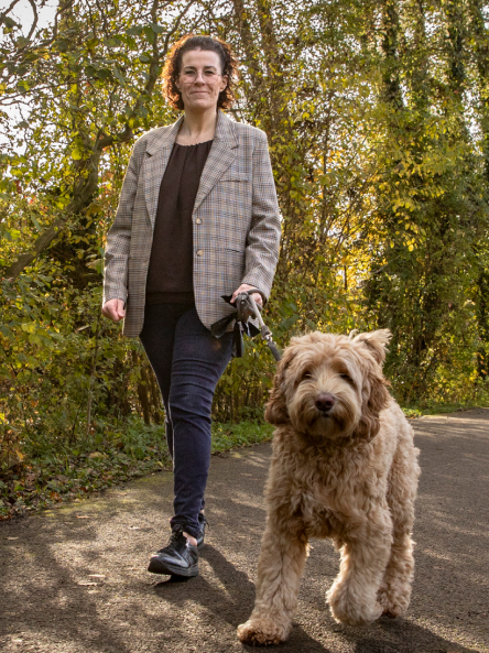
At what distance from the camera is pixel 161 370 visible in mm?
4114

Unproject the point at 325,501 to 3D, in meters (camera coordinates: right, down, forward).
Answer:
(0.32, 0.69, 3.04)

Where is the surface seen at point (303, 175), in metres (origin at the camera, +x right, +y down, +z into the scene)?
(0.71, -1.82, 9.40)

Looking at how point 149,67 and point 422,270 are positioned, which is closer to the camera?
point 149,67

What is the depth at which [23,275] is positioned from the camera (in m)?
5.32

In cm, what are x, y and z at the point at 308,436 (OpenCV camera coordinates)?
(26, 44, 310)

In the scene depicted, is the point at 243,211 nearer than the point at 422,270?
Yes

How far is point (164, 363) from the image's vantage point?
409 centimetres

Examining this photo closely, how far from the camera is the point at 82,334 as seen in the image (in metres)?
7.51

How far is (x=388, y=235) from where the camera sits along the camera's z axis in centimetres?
1308

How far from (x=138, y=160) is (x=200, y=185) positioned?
19.2 inches

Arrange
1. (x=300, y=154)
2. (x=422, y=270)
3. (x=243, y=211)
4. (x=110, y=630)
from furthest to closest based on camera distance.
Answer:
1. (x=422, y=270)
2. (x=300, y=154)
3. (x=243, y=211)
4. (x=110, y=630)

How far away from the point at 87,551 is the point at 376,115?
825 cm

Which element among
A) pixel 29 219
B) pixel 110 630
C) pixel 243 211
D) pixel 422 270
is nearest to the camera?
pixel 110 630

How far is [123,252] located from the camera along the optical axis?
4.20 meters

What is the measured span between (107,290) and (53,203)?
3.59 meters

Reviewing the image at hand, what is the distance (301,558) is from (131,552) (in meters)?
1.44

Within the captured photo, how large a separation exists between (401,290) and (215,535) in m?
10.6

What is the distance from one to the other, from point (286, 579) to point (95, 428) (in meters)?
5.14

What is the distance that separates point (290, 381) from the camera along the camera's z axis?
3.16 m

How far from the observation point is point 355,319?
1139 centimetres

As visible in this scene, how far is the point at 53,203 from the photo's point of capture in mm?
7335

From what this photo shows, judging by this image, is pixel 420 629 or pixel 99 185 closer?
pixel 420 629
